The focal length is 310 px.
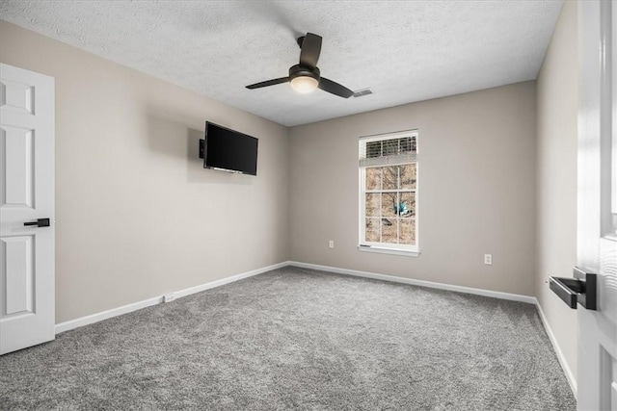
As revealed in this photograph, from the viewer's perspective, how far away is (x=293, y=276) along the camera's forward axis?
15.6 feet

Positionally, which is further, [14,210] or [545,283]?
[545,283]

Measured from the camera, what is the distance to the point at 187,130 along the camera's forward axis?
12.7 feet

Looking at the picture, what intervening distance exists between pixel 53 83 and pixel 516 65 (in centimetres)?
431

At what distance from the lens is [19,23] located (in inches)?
97.2

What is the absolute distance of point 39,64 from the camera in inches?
103

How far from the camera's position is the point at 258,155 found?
4.98 m

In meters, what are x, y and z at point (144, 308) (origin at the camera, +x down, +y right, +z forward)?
(1.12, -1.79, 3.35)

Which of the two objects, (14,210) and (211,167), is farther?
(211,167)

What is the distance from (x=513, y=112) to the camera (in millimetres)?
3615

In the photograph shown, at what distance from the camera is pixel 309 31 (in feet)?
8.48

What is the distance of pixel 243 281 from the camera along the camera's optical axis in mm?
4465

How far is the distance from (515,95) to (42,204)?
16.0 feet

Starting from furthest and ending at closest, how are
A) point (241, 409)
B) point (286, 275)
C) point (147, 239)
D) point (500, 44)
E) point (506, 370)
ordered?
point (286, 275), point (147, 239), point (500, 44), point (506, 370), point (241, 409)

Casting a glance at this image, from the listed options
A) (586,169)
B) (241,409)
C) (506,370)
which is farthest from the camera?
(506,370)

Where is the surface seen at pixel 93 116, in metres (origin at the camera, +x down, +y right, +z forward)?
(-0.86, -2.08, 2.98)

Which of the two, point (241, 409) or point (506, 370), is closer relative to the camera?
point (241, 409)

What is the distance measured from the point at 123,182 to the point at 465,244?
13.4ft

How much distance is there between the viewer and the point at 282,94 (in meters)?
4.05

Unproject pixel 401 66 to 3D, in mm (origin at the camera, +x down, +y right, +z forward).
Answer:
(-1453, 974, 3221)

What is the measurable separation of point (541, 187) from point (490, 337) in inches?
62.5

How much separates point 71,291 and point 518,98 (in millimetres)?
5105

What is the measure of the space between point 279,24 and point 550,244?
2.91 m
